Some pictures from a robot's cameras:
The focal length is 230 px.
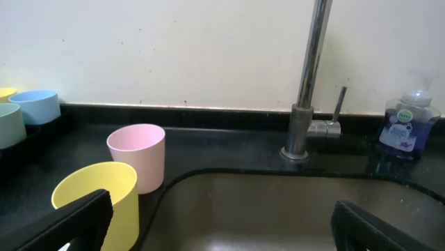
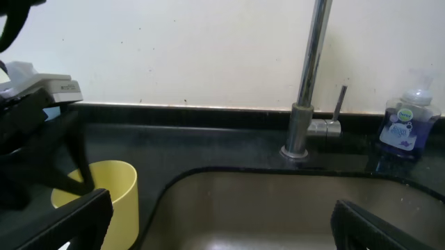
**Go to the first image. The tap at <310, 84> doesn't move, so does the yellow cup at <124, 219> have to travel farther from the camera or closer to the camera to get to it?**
farther

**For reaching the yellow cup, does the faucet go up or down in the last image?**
down

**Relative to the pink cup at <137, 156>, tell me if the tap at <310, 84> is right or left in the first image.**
right

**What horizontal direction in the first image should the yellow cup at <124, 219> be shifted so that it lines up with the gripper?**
right

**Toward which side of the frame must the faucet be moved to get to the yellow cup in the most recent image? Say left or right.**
left

